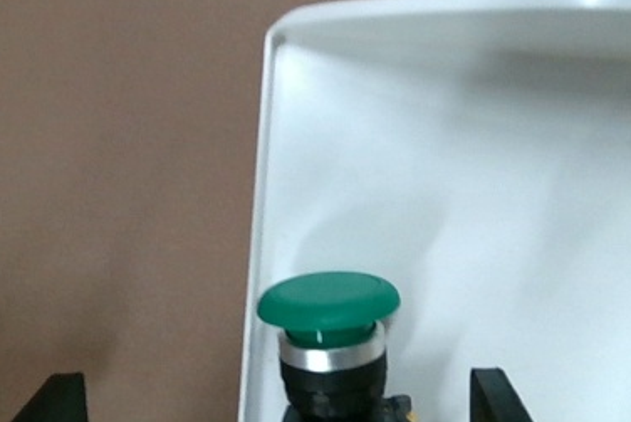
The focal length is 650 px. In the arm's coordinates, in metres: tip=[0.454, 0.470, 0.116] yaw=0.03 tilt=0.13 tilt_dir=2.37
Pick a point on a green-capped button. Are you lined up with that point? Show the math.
Green-capped button: at (326, 310)
Going straight down, the gripper lands at: (278, 382)
Offset right in the image ~ 0.013 m
Offset up in the image ~ 0.019 m
Image right, in the arm's axes = (cos(yaw), sin(yaw)) = (cos(0.03), sin(0.03)) = (1.000, 0.030)
Image up, in the arm's axes = (-sin(yaw), cos(yaw)) = (-0.030, 1.000)
Move = offset right * image right + offset up * image up = 0.013 * (1.000, 0.030) + 0.019 * (-0.030, 1.000) = (0.012, 0.019) m
Target = tip + move = (0.454, 0.470) + (0.012, 0.019) = (0.466, 0.489) m
Length of the move = sqrt(0.012**2 + 0.019**2) = 0.022 m
Lined up (within 0.02 m)? 0.022 >= 0.02, so no
